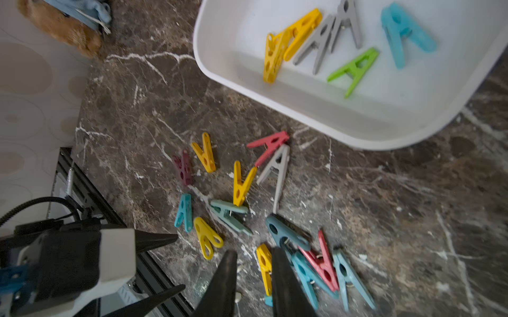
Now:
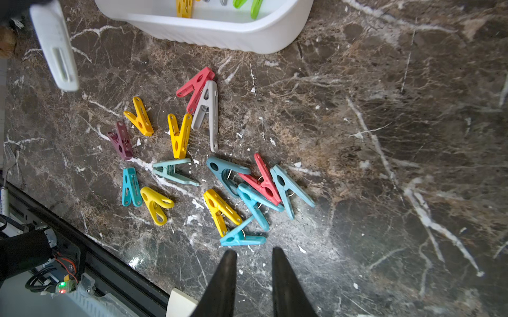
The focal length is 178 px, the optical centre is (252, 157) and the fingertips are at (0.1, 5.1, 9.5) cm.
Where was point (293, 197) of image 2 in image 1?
[351, 287]
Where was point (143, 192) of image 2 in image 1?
[196, 223]
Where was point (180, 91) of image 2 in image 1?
[252, 144]
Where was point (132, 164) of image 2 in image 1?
[189, 190]
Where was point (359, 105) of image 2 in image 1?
[450, 225]
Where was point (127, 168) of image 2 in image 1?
[184, 193]
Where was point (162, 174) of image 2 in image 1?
[218, 214]
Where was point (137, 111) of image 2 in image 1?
[204, 147]
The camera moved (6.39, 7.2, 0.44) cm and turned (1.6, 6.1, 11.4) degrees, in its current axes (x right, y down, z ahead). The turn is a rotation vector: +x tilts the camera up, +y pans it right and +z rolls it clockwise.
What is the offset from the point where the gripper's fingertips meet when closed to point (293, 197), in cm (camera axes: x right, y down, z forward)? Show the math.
Match in image 1: (351, 287)
Lens distortion: small, but non-square pixels can throw off triangulation
Depth by eye ≈ 19.4 cm
Right of the camera ≈ 4.4 cm
Down from the camera ≈ 4.1 cm
From the fingertips = (right, down, depth) − fingertips = (4.4, 4.1, 19.4) − (0.1, 5.1, 9.5) = (4.3, -1.0, 9.9) cm
Between the fingers? no
